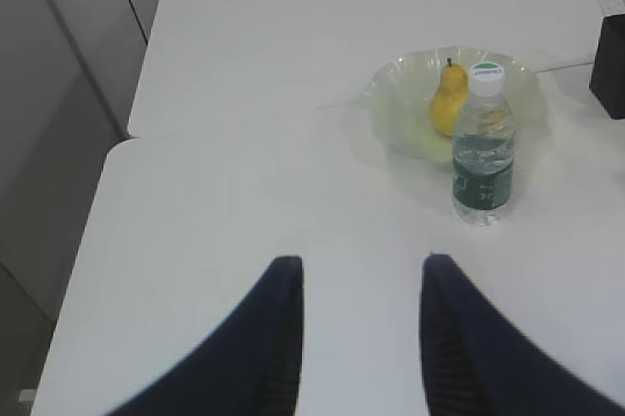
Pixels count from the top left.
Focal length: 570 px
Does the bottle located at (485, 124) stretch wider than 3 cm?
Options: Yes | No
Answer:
Yes
